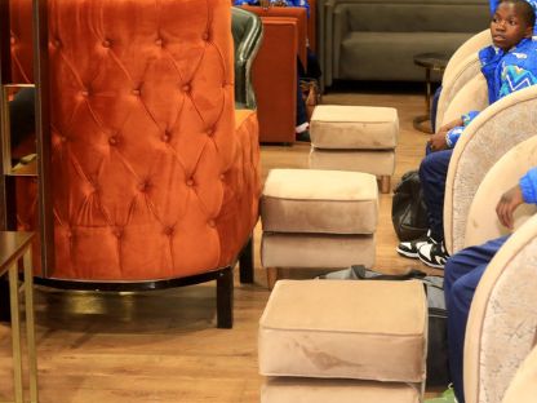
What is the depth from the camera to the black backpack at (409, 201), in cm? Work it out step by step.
Edges: (404, 174), (417, 239)
Real size across the line of sight ≈ 27.9 cm
Apparent size = sqrt((417 - 404)^2 + (239 - 174)^2) = 66 px
Focal length ≈ 1330 px
Distance = focal length * real size / apparent size = 1330 * 27.9 / 66 = 562.2 cm
